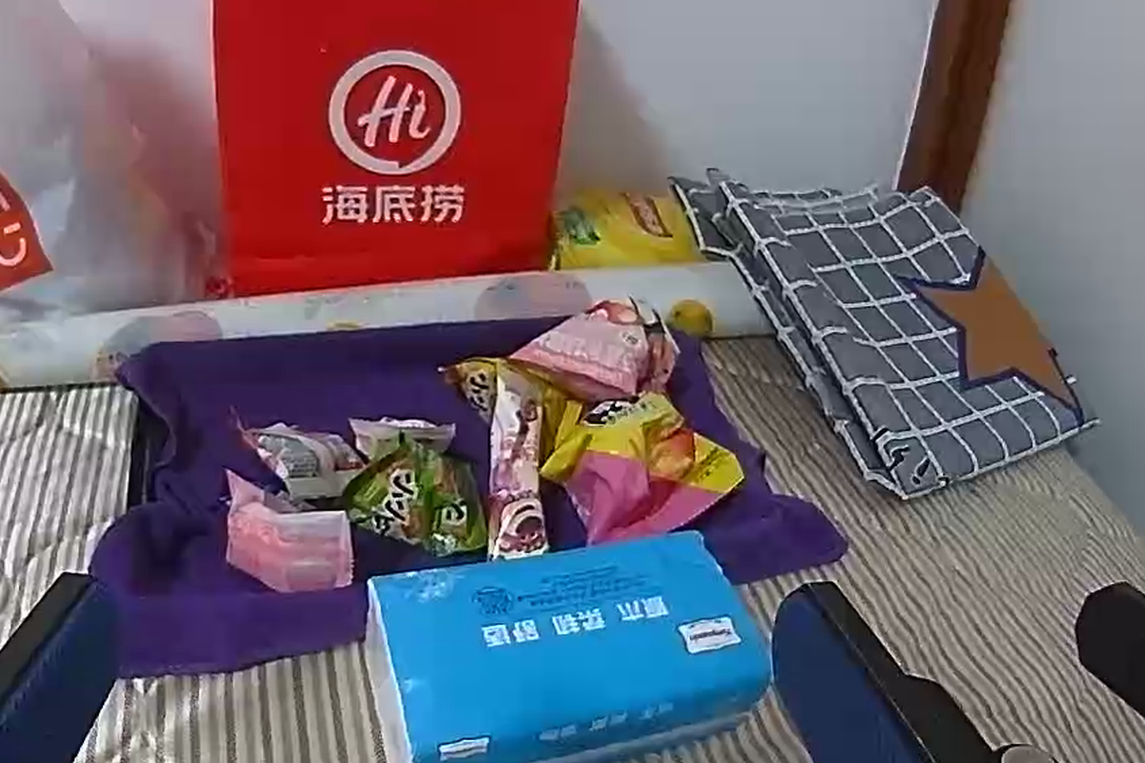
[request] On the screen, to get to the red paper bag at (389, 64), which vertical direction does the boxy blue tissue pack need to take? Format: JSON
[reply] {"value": "up"}
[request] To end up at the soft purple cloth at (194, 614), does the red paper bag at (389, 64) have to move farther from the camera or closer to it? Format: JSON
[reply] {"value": "closer"}
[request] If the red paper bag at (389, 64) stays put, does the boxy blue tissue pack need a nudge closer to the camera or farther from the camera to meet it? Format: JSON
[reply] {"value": "farther"}
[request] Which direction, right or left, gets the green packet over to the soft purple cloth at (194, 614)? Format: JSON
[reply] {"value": "left"}
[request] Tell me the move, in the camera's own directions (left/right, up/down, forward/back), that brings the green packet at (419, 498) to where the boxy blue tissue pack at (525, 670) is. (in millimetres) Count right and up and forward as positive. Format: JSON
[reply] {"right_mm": 43, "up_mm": -50, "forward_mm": -101}
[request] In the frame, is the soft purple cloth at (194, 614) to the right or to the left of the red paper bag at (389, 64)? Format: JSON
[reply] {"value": "left"}
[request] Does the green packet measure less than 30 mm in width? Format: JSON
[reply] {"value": false}
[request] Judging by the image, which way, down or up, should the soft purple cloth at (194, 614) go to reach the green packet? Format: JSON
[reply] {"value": "up"}
